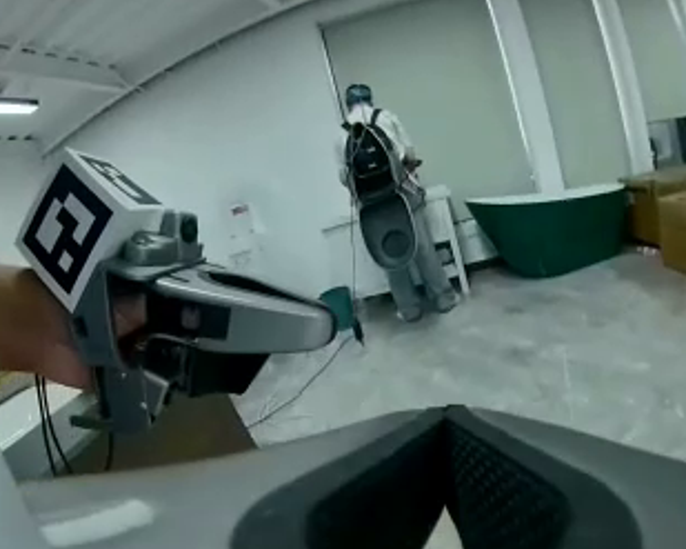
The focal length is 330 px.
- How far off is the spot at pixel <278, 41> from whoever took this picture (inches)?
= 114.5
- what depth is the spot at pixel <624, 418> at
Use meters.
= 0.857
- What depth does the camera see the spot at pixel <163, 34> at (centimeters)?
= 282.7
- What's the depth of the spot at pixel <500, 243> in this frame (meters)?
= 2.398
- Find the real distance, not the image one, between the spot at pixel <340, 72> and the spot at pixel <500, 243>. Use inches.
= 86.8
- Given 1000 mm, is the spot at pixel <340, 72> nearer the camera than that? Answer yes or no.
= no
